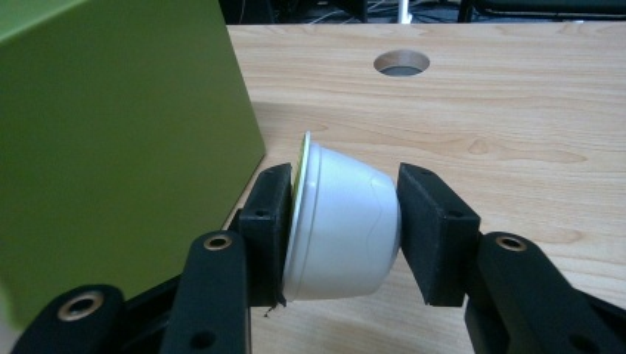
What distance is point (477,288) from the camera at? About 2.7 inches.
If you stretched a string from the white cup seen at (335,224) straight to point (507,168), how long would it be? About 6.3 inches.
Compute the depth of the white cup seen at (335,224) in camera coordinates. About 3.1 inches.
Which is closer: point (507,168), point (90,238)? Point (90,238).
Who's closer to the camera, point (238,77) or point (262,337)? Point (262,337).
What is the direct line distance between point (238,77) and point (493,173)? About 6.4 inches.
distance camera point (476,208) About 7.0 inches.
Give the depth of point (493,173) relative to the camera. About 7.6 inches.
